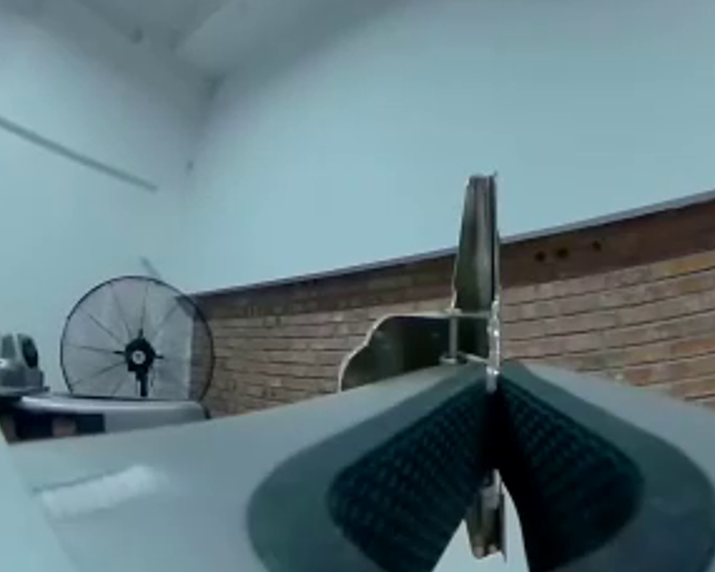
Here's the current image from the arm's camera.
The actual distance between the spot at pixel x=460, y=81 and the spot at pixel x=339, y=214 is close to 0.8 m.
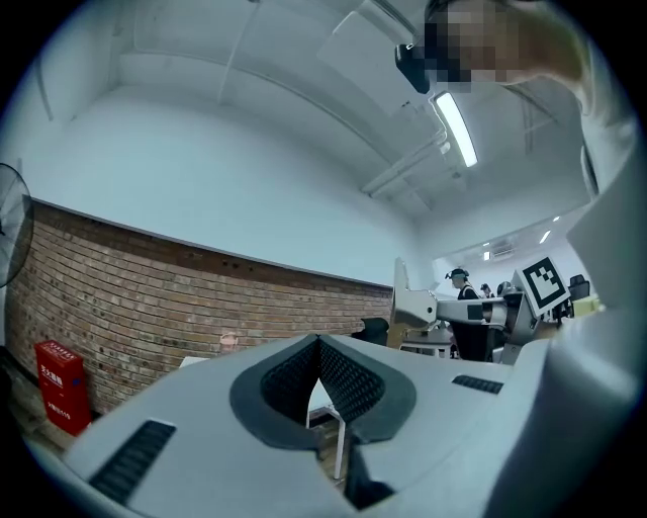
The actual distance between the spot at pixel x=286, y=377 and the spot at pixel x=209, y=328 is close to 1.1 m.
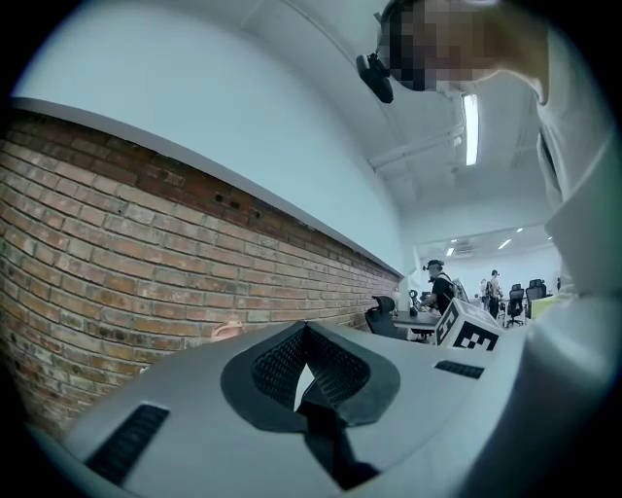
The actual distance between the spot at pixel x=343, y=186 and the spot at pixel x=310, y=307 is close to 1.0 m.
